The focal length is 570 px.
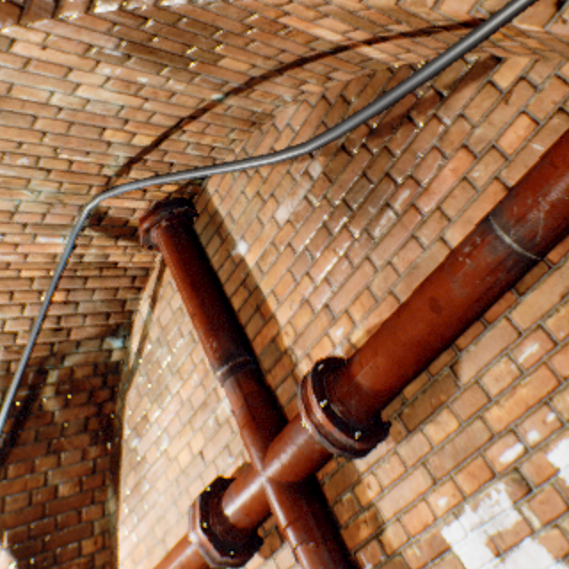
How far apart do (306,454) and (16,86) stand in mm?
1876

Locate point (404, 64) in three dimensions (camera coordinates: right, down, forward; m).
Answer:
(0.50, -0.92, 2.24)

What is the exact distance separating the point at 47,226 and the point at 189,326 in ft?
3.20

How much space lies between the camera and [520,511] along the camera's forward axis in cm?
202

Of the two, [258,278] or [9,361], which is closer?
[258,278]

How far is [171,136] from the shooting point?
2.78 metres

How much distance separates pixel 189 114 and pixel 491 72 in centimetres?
139

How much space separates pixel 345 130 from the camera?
178 cm

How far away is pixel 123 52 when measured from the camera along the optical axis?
2037mm

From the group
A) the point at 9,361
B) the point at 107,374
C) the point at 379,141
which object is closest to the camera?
the point at 379,141

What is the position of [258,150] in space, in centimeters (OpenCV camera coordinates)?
(-14, -72, 293)

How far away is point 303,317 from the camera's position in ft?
8.95

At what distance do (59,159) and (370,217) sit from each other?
1510 mm

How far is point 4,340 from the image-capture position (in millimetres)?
3379

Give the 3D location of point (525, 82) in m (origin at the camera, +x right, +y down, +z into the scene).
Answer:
(0.84, -0.71, 1.88)

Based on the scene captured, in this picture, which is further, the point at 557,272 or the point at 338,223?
the point at 338,223

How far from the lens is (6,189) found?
269 cm

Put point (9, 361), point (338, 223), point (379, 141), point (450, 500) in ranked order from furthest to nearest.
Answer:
point (9, 361) > point (338, 223) > point (379, 141) > point (450, 500)

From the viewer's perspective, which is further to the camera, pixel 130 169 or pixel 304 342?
pixel 130 169

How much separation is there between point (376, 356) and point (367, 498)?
2.19 feet

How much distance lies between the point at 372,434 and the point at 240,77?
1.55 metres

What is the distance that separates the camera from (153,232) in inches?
130

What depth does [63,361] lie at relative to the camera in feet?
12.1
